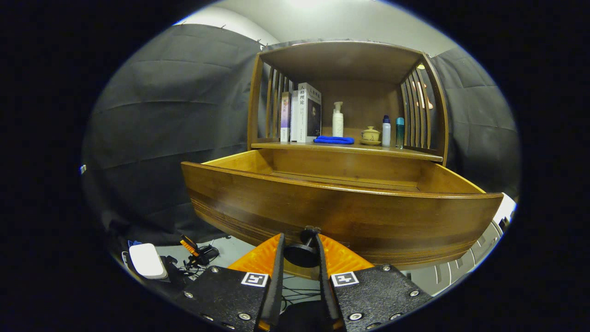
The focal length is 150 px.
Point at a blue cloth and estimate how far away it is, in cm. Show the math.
Pixel: (322, 139)
Edge pixels: (315, 138), (354, 141)
Span in the image = sqrt((354 - 315)**2 + (141 - 138)**2) = 39 px
Physical span ~ 14.4 cm
Depth = focal length * physical span / span in the image = 150 * 14.4 / 39 = 55.4 cm
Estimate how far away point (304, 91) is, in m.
0.48
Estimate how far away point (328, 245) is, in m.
0.11
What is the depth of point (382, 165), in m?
0.39
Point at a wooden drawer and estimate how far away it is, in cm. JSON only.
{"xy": [388, 203], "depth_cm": 10.9}
